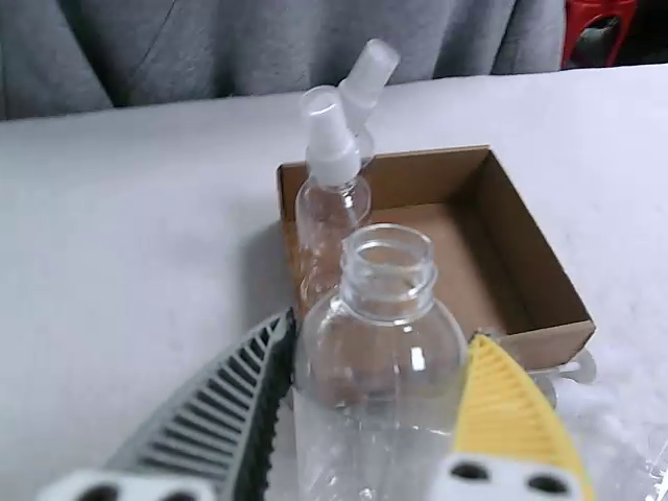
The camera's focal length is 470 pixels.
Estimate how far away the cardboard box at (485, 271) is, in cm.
30.8
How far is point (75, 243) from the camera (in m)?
0.34
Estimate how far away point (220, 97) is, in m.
0.46
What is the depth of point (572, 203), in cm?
39.7
